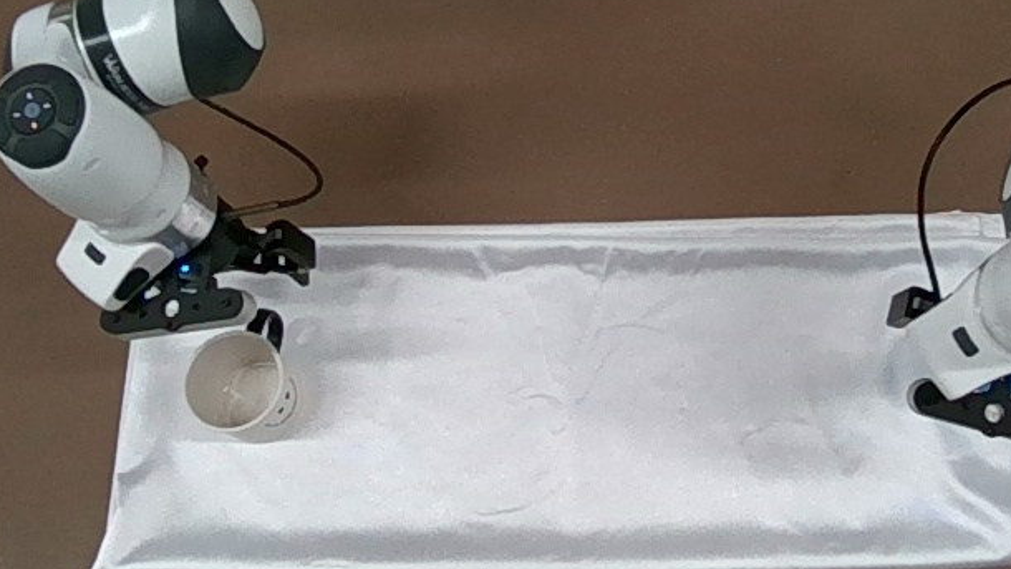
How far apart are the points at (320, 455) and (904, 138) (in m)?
0.674
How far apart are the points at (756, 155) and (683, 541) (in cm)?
40.3
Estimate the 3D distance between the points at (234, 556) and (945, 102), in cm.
84.4
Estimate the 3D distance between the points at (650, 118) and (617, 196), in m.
0.095
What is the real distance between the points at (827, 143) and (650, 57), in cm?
21.4
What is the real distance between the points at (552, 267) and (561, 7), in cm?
30.7
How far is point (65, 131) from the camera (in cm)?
70.3
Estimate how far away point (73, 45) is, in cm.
75.8
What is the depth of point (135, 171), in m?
0.751
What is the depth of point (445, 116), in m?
1.181
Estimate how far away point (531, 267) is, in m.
1.104
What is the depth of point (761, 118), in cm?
116.4
